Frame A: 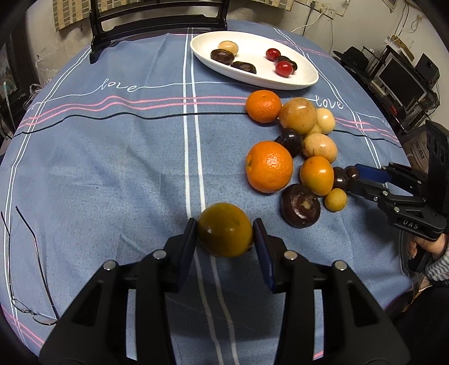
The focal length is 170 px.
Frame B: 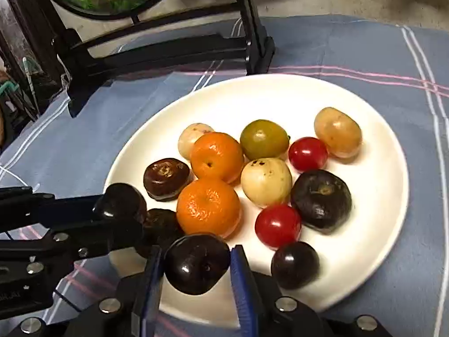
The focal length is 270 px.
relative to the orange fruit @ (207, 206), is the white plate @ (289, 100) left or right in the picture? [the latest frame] Right.
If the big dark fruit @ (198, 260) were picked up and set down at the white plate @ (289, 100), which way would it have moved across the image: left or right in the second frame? Right.
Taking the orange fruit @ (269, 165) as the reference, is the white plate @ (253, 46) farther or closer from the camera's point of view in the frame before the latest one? Farther.
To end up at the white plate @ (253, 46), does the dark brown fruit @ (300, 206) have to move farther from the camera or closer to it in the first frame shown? Farther.
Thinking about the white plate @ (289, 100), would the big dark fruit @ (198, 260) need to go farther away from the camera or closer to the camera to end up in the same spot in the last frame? Farther.
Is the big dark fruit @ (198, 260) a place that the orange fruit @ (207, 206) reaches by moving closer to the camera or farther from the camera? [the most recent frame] Closer.
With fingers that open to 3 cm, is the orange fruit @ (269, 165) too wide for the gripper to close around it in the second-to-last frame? Yes.
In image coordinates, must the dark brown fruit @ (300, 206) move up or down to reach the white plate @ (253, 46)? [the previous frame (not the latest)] Up.
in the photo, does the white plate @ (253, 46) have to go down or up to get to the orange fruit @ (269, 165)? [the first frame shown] Down.
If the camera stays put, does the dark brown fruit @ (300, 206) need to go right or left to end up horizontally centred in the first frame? Left.
